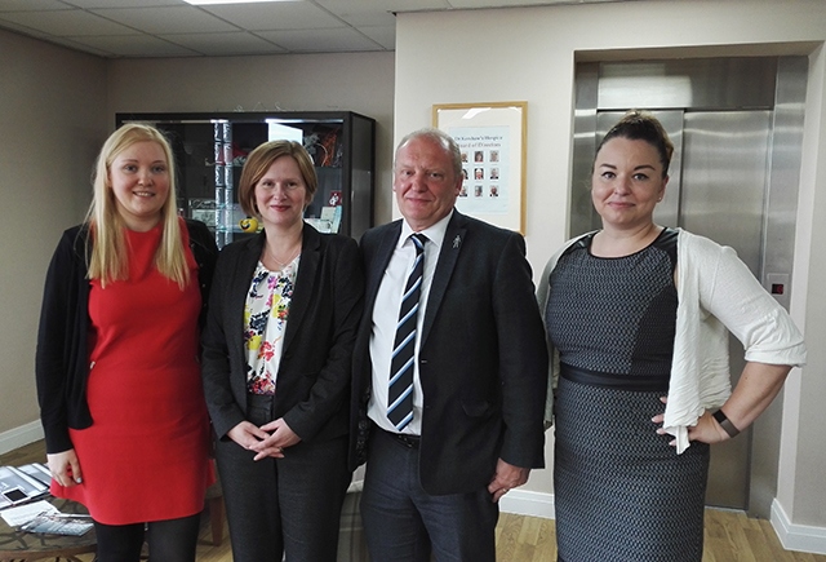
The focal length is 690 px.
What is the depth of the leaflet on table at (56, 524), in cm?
229.9
